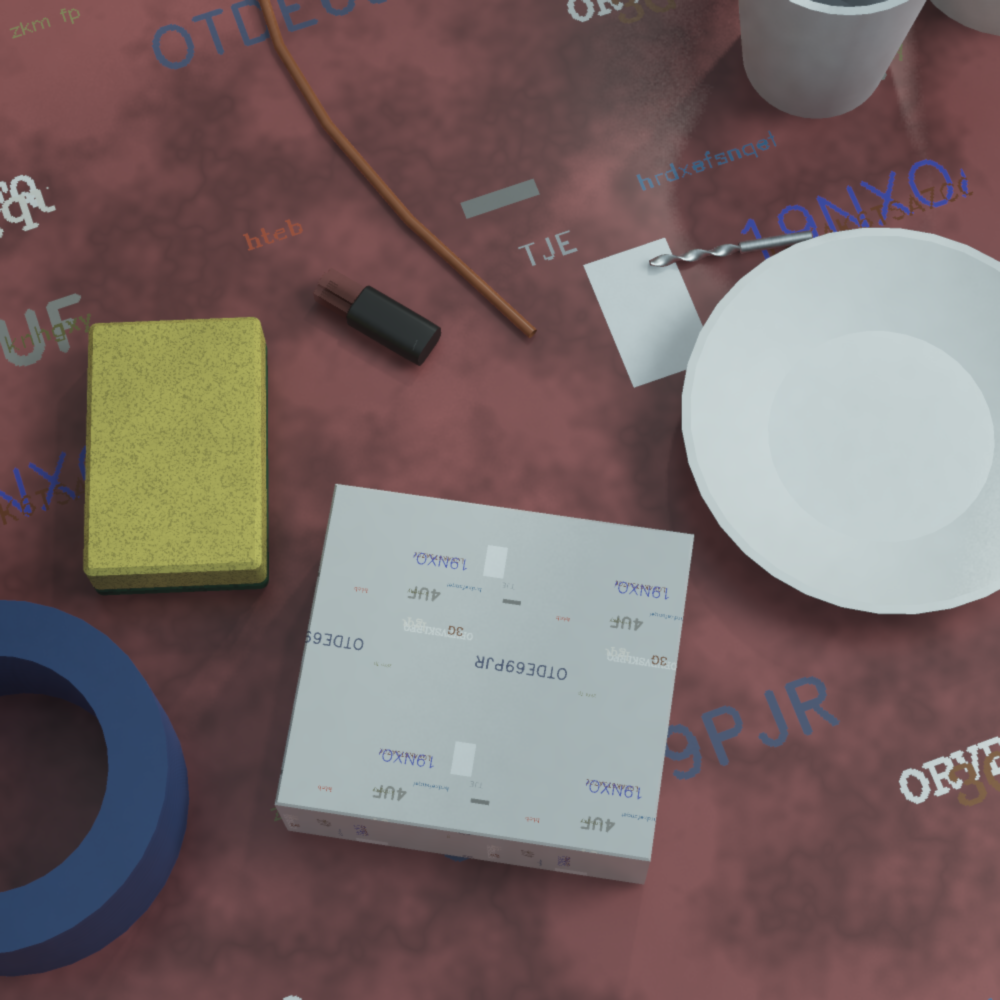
how far the box near 487,684 from the spot at pixel 780,523
Use centimeters.
A straight line from the box near 487,684 to the spot at pixel 780,523 would be 12.2 centimetres long.
how far the sponge near 177,457 from the plug near 378,316
Use centimeters.
A straight line from the sponge near 177,457 to the plug near 378,316 would be 8.9 centimetres long.
how far the spot at pixel 718,468 from the spot at pixel 658,633
Use centimeters.
A straight line from the spot at pixel 718,468 to the spot at pixel 658,633 would be 7.4 centimetres long.
how far the spot at pixel 19,749 from the spot at pixel 91,369
Use centimeters.
A straight line from the spot at pixel 19,749 to the spot at pixel 91,369 would be 13.1 centimetres long.
how far the spot at pixel 920,337 from the spot at pixel 457,462
Use centimeters.
A straight line from the spot at pixel 920,337 to the spot at pixel 457,462 would be 16.9 centimetres long.
